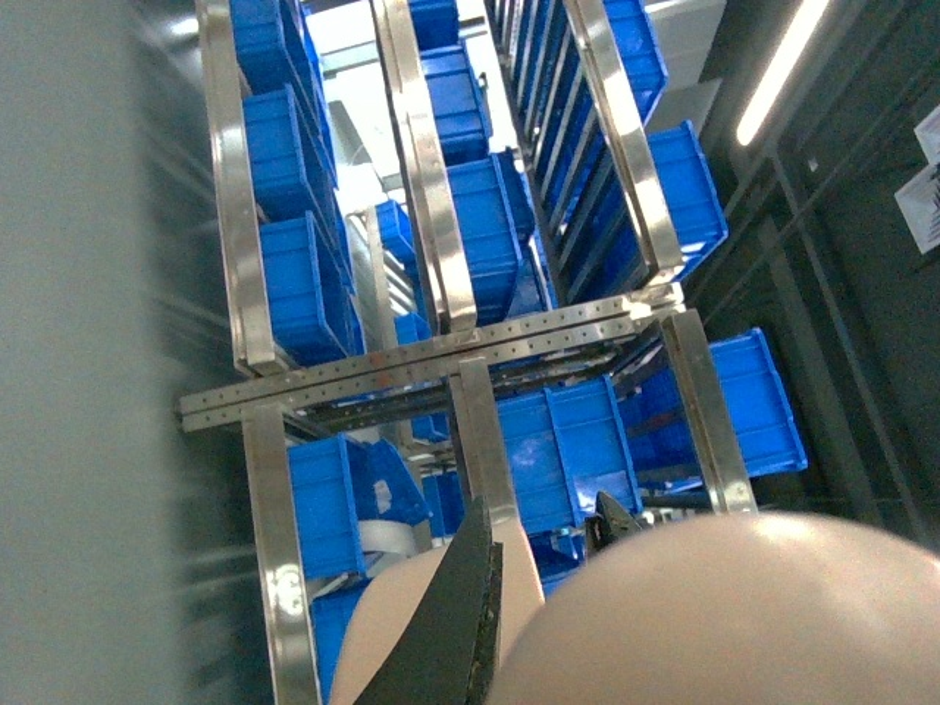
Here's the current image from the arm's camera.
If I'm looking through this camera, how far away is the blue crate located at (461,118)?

171.9 cm.

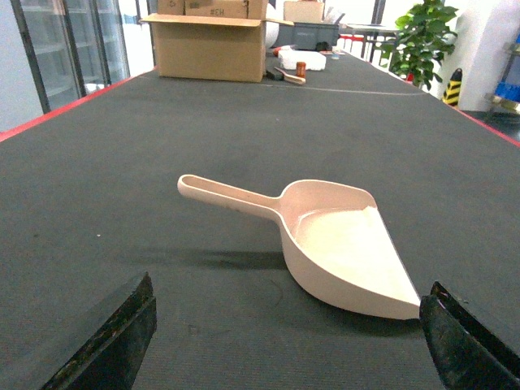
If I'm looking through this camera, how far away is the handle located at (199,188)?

39.4 cm.

